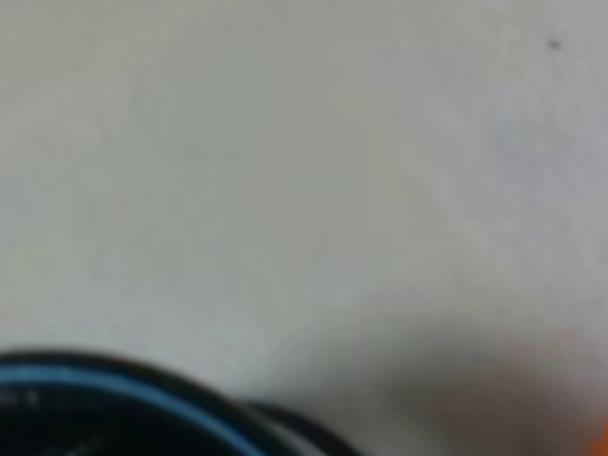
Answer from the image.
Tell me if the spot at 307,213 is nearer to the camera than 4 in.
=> No
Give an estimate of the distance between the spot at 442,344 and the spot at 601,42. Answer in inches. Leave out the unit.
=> 2.5
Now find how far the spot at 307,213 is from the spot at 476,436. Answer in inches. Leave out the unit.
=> 2.0
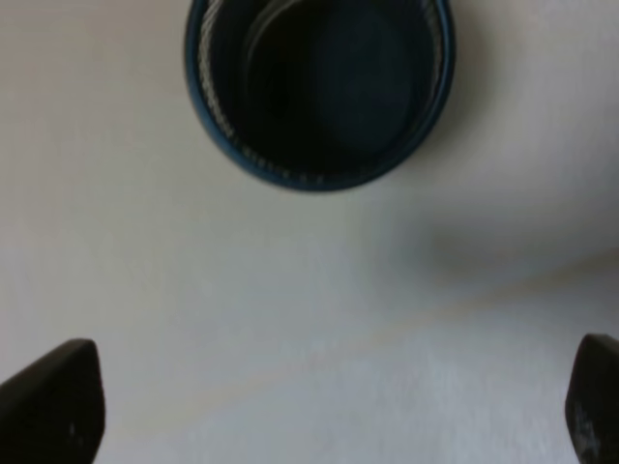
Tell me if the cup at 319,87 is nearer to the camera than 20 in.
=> Yes
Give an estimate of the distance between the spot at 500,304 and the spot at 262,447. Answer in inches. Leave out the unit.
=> 5.7
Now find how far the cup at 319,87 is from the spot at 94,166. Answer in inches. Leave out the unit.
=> 4.7
